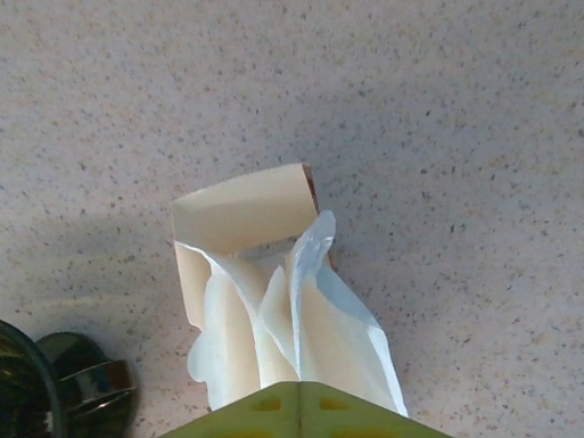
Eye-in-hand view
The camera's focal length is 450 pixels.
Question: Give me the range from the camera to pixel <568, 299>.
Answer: Roughly 24.4 cm

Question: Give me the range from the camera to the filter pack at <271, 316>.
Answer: Roughly 12.1 cm

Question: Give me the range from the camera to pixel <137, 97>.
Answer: Roughly 31.0 cm

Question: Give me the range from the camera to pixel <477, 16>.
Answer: Roughly 30.4 cm

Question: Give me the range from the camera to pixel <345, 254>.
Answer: Roughly 26.3 cm

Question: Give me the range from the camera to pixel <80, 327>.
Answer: Roughly 26.5 cm

